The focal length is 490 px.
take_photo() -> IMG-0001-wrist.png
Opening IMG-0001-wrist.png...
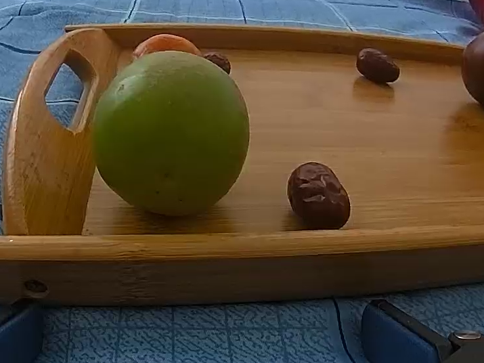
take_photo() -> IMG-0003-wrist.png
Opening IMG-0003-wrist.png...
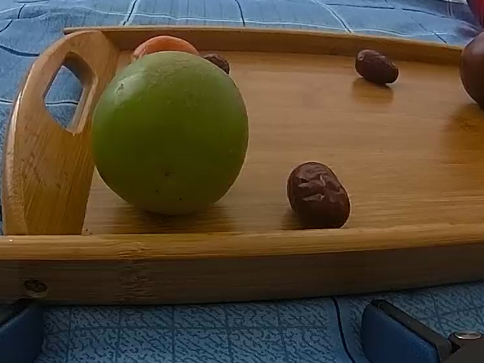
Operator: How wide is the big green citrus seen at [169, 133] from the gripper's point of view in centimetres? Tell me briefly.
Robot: I'd put it at 5.5 centimetres.
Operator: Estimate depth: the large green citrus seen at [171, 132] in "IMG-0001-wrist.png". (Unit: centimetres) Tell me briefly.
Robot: 16.0 centimetres from the camera.
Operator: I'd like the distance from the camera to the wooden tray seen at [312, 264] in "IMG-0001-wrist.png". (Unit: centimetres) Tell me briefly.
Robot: Roughly 14.9 centimetres.
